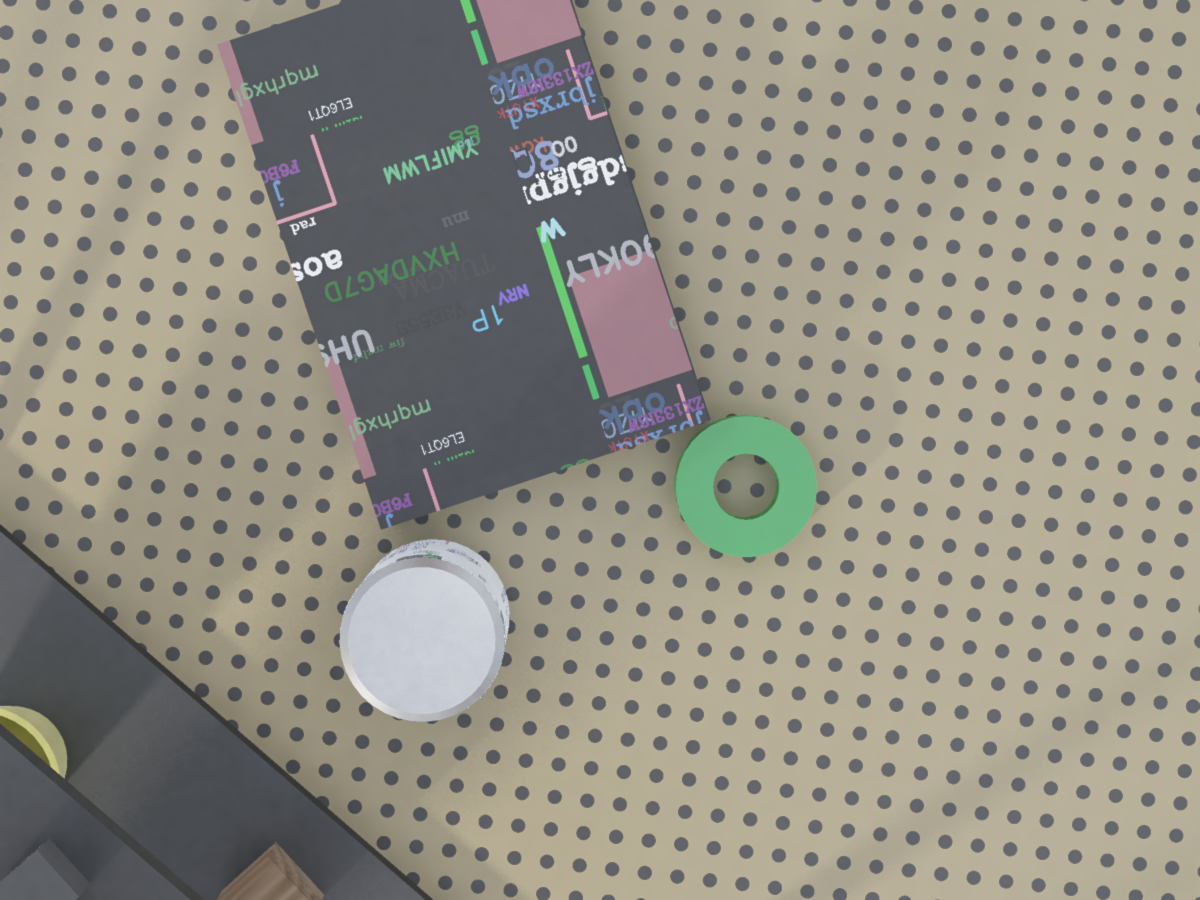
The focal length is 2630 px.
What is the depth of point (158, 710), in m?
1.273
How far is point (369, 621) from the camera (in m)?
1.176
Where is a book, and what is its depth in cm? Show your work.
Pixel: (463, 242)
Edges: (299, 287), (629, 177)
Span in the image = √((629 - 299)² + (287 - 177)²) = 348 px
True span ≈ 16.5 cm
Distance = focal length × true span / span in the image = 2630 × 16.5 / 348 = 124.7 cm
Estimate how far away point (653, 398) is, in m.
1.250
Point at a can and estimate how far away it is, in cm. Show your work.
Pixel: (425, 631)
Edges: (344, 612), (504, 646)
Span in the image = √((504 - 344)² + (646 - 612)²) = 164 px
True span ≈ 7.3 cm
Distance = focal length × true span / span in the image = 2630 × 7.3 / 164 = 117.1 cm
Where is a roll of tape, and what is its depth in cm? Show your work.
Pixel: (785, 500)
Edges: (695, 435), (795, 535)
Span in the image = √((795 - 695)² + (535 - 435)²) = 141 px
True span ≈ 6.9 cm
Distance = focal length × true span / span in the image = 2630 × 6.9 / 141 = 128.7 cm
